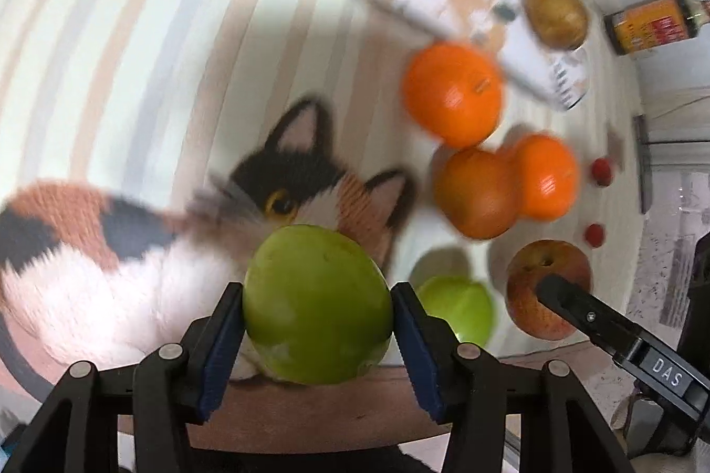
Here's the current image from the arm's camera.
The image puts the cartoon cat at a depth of 0.144 m.
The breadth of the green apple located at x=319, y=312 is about 0.048 m.
